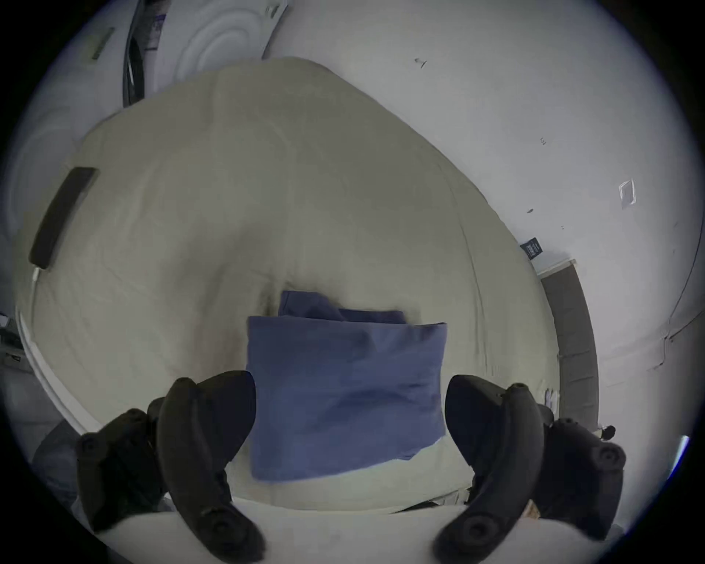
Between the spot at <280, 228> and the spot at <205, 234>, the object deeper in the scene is the spot at <280, 228>.
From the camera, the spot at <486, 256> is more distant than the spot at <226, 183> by 33.9 cm.
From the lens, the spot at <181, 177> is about 17.2 cm away.
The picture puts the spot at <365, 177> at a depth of 34.6 cm.
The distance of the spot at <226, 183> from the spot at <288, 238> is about 10.8 cm.
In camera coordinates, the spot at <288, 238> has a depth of 22.7 cm.
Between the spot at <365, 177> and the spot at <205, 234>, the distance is 28.1 cm.
